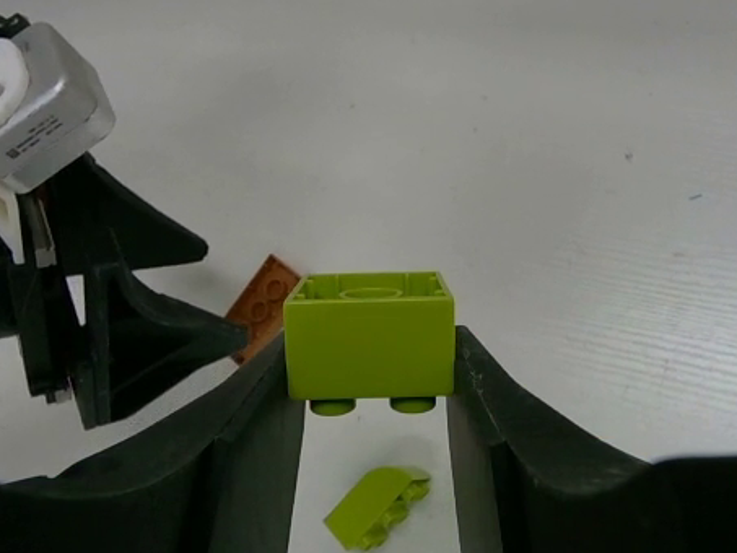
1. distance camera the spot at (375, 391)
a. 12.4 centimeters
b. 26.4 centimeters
a
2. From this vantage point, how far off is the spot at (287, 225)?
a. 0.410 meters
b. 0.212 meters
a
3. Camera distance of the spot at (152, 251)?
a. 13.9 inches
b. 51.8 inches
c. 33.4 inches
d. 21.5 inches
a
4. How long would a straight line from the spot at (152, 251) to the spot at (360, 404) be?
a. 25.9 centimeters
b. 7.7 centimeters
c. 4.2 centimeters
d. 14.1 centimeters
d
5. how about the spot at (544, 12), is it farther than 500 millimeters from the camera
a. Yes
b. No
b
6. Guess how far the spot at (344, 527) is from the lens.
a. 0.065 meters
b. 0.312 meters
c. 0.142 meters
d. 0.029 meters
b
